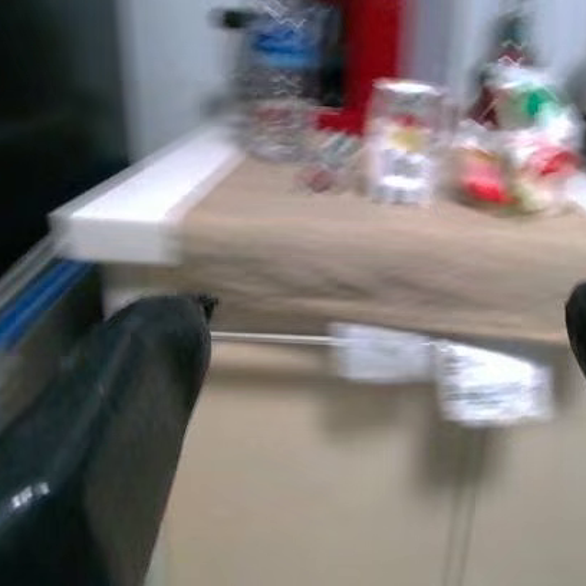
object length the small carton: 10.4 centimeters
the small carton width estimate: 6.5 centimeters
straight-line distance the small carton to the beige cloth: 10.7 centimeters
